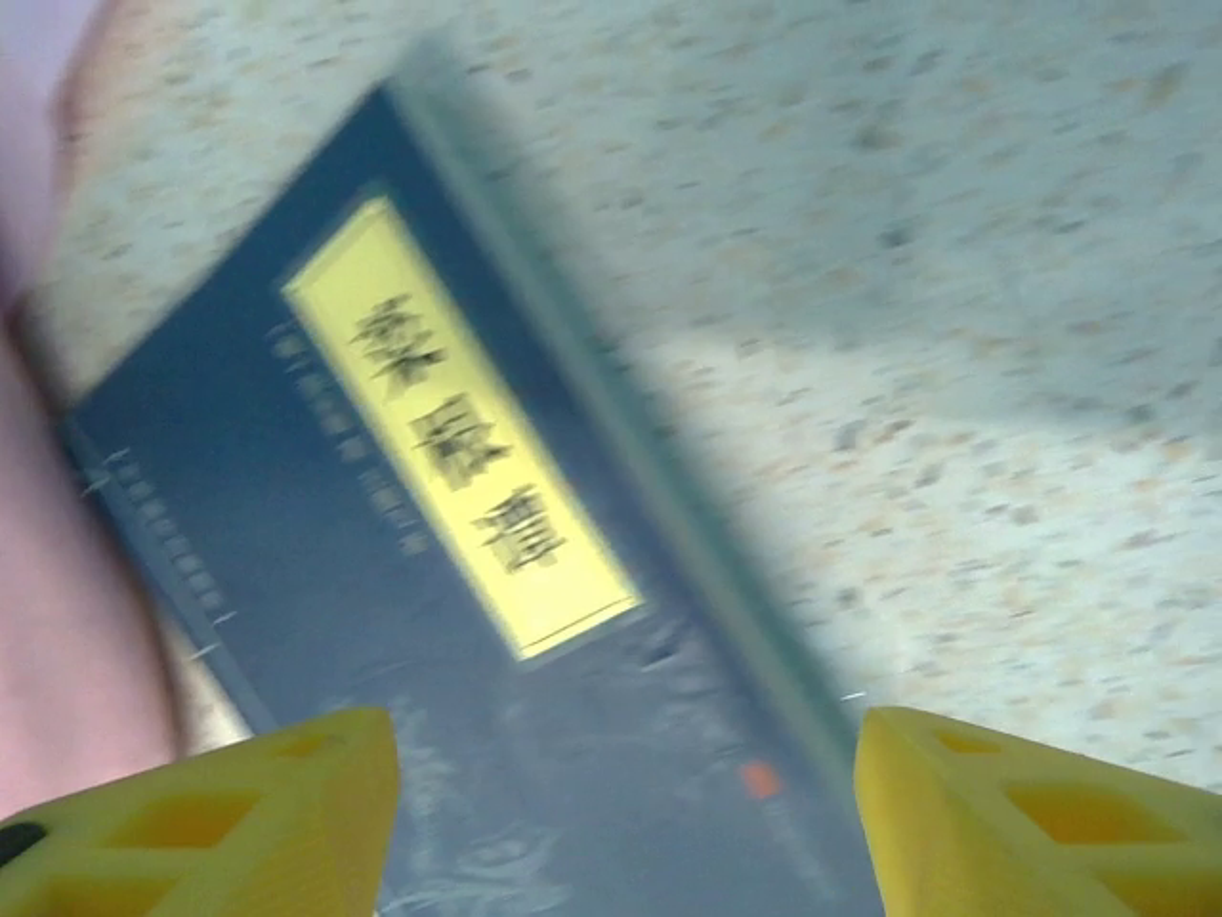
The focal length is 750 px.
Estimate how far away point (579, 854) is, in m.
0.165
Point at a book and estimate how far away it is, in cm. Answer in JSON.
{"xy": [371, 463], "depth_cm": 15.6}
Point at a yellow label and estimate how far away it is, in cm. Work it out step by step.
Pixel: (443, 415)
Opposite edges: (330, 237), (582, 633)
Size in pixels = sqrt((582 - 330)**2 + (633 - 237)**2) = 469 px
True size ~ 9.3 cm
Depth = focal length * true size / size in pixels = 750 * 9.3 / 469 = 14.9 cm
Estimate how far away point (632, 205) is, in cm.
14.2
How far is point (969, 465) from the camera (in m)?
0.135
